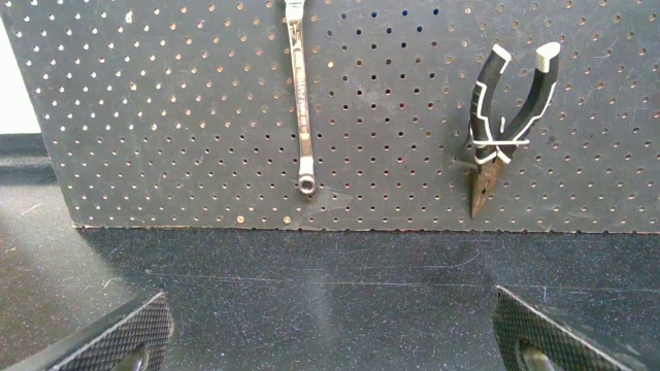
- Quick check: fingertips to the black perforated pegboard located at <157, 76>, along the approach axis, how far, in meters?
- 0.255 m.
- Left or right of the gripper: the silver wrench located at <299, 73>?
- Left.
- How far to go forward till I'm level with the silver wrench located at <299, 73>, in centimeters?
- 24.0 cm.
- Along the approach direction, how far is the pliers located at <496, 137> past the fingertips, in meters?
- 0.238 m.
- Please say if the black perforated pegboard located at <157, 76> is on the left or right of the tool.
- Left.
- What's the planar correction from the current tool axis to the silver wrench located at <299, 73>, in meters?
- Left by 0.037 m / up by 0.031 m.
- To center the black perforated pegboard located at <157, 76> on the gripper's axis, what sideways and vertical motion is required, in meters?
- Left by 0.177 m / up by 0.025 m.
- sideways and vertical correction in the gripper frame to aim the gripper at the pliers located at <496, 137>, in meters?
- Right by 0.147 m / down by 0.024 m.
